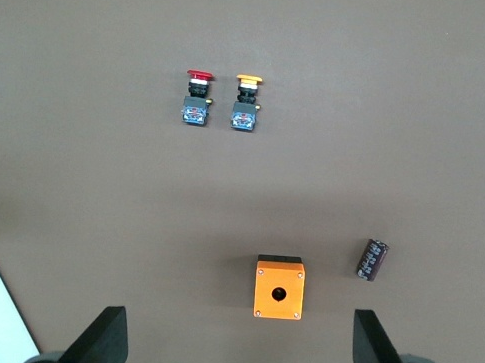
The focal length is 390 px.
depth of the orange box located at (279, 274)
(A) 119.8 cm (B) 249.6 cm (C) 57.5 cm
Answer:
C
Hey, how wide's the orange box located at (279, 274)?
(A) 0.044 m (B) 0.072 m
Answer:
B
